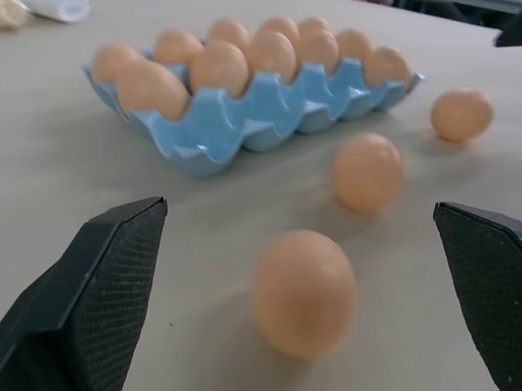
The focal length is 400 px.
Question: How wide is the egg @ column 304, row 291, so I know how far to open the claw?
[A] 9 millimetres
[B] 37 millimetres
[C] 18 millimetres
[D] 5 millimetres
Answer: [B]

